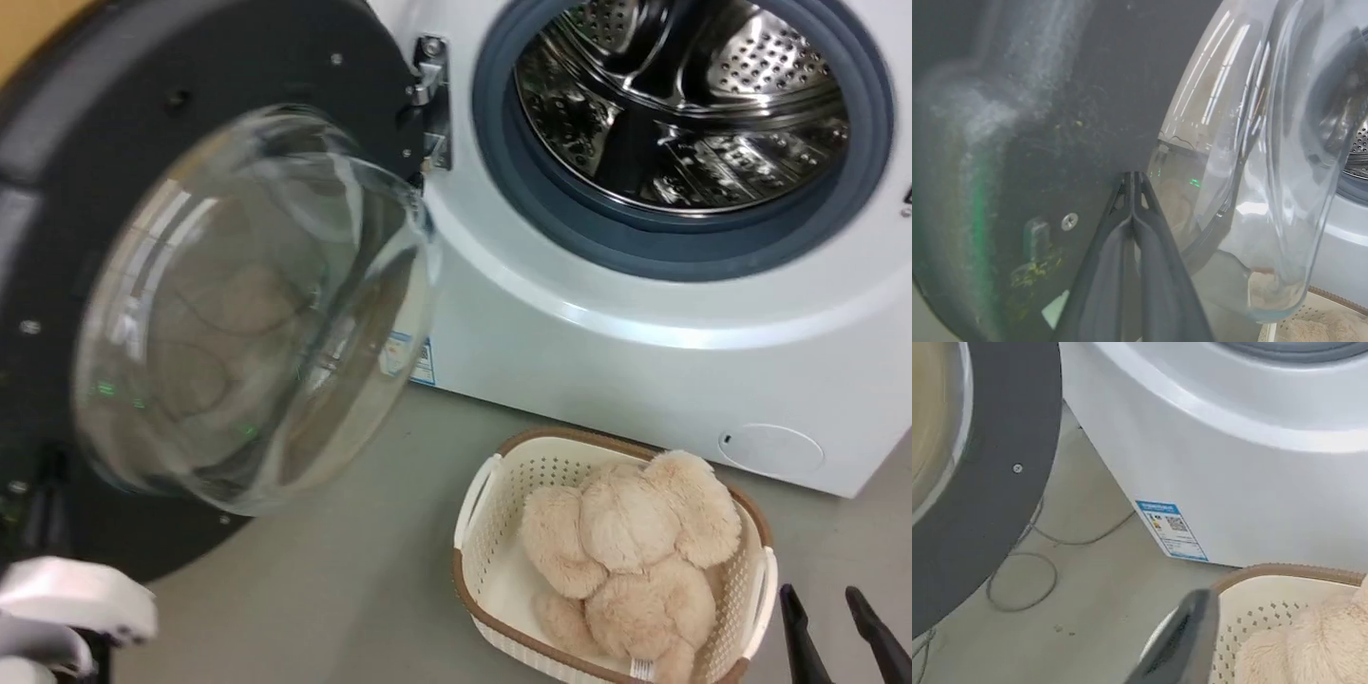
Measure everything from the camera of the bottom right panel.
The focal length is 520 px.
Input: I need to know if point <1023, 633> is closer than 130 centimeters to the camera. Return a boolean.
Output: True
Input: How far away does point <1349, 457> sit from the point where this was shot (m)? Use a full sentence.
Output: The camera sees point <1349, 457> at a depth of 0.461 meters.
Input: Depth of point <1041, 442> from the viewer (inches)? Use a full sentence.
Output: Relative to the camera, point <1041, 442> sits at a depth of 21.1 inches.
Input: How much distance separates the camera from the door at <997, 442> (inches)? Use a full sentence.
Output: The estimated depth of the door at <997, 442> from the camera is 20.4 inches.
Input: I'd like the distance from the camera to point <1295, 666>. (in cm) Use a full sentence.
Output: In camera coordinates, point <1295, 666> has a depth of 41.6 centimeters.
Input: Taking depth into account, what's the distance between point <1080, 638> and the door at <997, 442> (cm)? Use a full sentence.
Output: Point <1080, 638> and the door at <997, 442> are 37.3 centimeters apart.
